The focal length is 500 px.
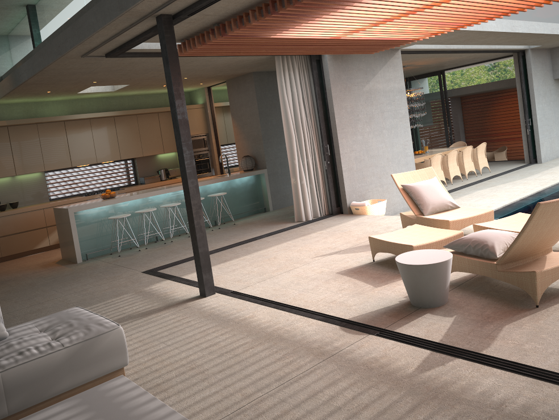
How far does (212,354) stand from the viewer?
3.92 metres

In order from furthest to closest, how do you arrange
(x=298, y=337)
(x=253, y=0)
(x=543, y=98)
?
1. (x=543, y=98)
2. (x=253, y=0)
3. (x=298, y=337)

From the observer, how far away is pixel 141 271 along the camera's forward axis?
274 inches

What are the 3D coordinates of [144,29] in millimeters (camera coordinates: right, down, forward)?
(-1506, -2009, 5458)

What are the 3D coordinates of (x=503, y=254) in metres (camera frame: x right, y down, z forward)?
(1.81, 0.36, 4.09)

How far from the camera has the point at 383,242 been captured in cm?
556

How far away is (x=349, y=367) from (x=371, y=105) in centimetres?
690

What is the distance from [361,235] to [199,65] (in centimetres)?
400

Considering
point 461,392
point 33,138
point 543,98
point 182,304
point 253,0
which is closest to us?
point 461,392

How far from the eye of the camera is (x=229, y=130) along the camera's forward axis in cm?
1270

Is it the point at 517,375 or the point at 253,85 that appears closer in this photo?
the point at 517,375

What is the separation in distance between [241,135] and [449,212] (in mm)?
5677

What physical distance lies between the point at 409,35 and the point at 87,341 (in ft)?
20.3

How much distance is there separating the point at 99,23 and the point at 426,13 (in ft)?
12.5

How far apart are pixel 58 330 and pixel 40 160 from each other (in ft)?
23.3

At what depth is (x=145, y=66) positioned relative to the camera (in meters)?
7.80

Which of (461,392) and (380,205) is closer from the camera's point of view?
(461,392)

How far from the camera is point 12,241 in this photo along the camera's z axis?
9.41 metres

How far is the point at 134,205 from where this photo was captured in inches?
352

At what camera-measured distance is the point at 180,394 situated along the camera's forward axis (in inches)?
133

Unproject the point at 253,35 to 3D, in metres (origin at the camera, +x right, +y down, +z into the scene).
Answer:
(-0.31, -2.06, 5.80)

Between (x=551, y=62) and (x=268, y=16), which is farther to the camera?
(x=551, y=62)

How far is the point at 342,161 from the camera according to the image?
8.97 m
